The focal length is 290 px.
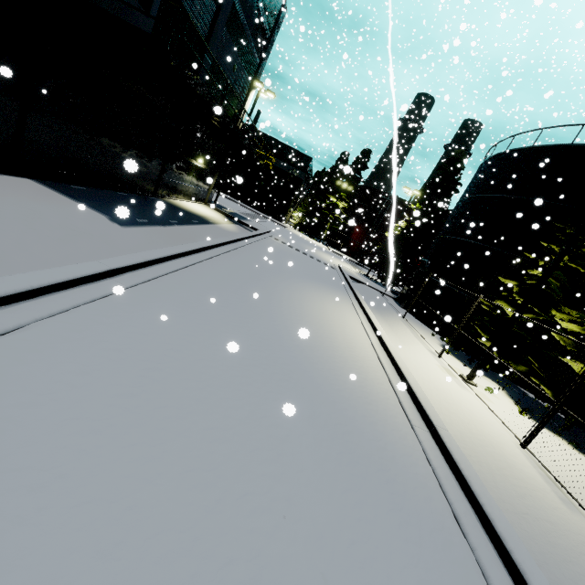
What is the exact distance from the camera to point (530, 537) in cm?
488

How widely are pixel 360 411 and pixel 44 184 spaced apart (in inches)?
447

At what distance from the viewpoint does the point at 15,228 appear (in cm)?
608

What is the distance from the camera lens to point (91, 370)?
3.64 metres

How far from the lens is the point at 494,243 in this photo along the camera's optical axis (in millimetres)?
17312

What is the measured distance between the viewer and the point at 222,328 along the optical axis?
623cm

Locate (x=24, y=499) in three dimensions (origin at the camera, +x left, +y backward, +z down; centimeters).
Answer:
(206, -224, 159)

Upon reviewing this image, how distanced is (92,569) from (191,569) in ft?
2.31

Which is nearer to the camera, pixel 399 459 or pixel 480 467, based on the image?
pixel 399 459

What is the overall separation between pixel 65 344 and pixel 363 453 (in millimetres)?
4584

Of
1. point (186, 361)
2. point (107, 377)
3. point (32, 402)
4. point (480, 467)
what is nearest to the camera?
point (32, 402)

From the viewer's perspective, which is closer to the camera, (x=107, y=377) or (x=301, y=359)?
(x=107, y=377)

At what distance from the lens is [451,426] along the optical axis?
746 cm

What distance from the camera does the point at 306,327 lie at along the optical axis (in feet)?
28.7

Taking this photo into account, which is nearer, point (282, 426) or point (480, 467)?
point (282, 426)

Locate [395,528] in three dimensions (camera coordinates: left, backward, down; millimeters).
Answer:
(-1269, -3609, 2916)

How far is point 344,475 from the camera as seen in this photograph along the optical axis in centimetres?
401

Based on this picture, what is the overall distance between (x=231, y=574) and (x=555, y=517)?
21.1 feet

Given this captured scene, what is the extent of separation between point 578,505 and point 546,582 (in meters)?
4.09

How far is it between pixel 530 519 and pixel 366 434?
10.8ft

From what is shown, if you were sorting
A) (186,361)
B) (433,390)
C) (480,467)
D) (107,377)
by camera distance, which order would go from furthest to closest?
(433,390) → (480,467) → (186,361) → (107,377)

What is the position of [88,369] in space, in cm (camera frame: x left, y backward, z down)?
(253, -362, 96)

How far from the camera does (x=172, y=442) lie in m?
3.27
